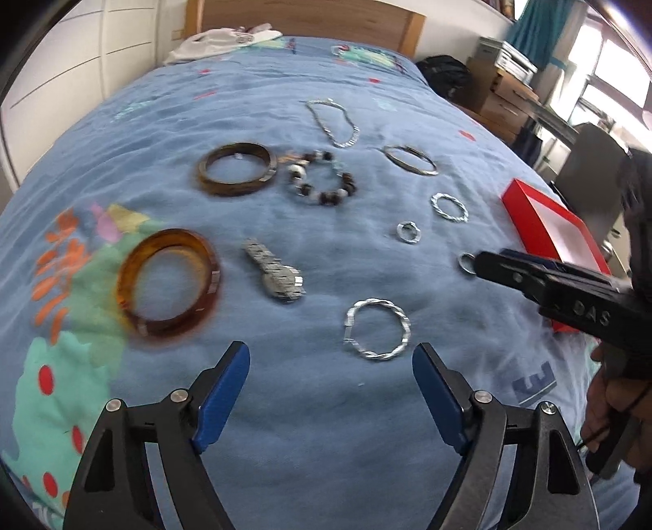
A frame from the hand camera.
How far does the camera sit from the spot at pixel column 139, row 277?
13.5 centimetres, roughly.
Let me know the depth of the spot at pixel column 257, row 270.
Somewhere near 15.7 centimetres.
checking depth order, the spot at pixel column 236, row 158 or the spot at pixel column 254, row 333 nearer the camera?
The spot at pixel column 254, row 333 is the nearer one.
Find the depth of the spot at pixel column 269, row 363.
About 12.5 centimetres from the camera.
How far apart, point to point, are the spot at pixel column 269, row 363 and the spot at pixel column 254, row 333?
Close to 1.9 centimetres.
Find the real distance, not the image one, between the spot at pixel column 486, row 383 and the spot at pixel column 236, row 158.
I get 28.2 centimetres.
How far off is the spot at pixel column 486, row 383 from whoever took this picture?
13.4 centimetres, roughly.
